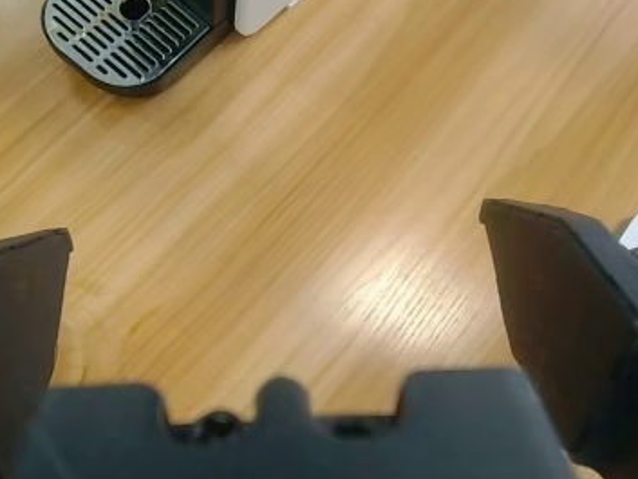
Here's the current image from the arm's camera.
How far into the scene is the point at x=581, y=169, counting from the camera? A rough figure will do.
It's roughly 39 cm from the lens.

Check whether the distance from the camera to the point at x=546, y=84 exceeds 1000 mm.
No

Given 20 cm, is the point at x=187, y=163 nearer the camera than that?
No

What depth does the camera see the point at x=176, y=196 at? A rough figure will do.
Somewhere near 32 cm.

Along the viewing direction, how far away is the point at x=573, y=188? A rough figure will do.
38 cm or so.

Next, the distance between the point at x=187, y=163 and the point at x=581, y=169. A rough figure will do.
Roughly 27 cm.

